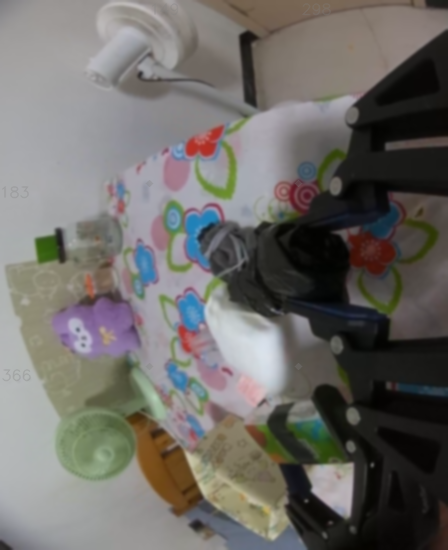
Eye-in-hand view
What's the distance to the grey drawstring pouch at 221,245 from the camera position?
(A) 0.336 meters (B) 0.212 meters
(B) 0.212 meters
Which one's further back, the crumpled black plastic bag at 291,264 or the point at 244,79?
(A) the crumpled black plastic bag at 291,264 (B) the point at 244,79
(B) the point at 244,79
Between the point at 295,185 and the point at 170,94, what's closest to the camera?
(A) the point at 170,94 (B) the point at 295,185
(B) the point at 295,185
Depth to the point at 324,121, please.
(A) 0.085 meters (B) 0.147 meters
(B) 0.147 meters
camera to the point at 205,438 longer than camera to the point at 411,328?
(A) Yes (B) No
(A) Yes
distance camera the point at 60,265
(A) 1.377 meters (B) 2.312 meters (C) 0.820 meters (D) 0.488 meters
(D) 0.488 meters
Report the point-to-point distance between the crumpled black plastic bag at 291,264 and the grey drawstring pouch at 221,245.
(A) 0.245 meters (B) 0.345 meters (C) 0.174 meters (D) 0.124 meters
(D) 0.124 meters
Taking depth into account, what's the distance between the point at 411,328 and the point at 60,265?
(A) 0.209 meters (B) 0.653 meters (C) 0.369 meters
(B) 0.653 meters
